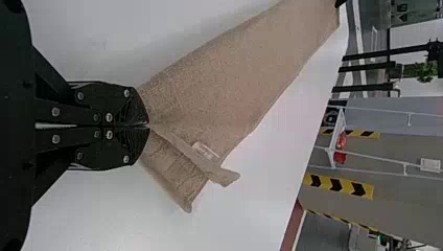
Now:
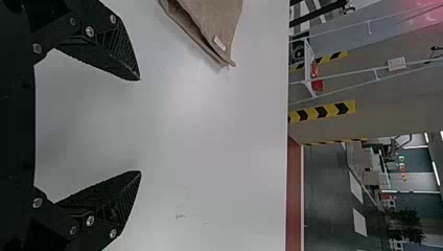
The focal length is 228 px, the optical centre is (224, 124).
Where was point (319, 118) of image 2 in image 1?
[331, 190]
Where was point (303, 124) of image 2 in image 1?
[313, 190]
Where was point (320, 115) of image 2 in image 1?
[333, 188]
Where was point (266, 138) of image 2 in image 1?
[267, 219]
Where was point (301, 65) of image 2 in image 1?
[329, 131]
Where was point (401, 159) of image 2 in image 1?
out of view
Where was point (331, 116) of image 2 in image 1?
[345, 193]
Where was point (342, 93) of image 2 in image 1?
[362, 175]
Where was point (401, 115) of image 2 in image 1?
[422, 221]
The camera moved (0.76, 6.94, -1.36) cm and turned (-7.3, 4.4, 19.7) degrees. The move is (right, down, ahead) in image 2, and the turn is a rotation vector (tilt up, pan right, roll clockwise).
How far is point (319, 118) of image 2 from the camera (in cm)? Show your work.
Match in image 1: (331, 190)
Lens distortion: small
Corrected for the turn = (331, 190) rotated by (7.3, -4.4, -19.7) degrees = (319, 124)
Shift in y = 124 - 118 = 6 px, too small to triangulate
Estimated depth: about 235.1 cm
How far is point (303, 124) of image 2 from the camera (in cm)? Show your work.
Match in image 1: (313, 190)
Lens distortion: small
Corrected for the turn = (313, 190) rotated by (7.3, -4.4, -19.7) degrees = (303, 130)
Shift in y = 130 - 124 = 6 px, too small to triangulate
Estimated depth: about 253.5 cm
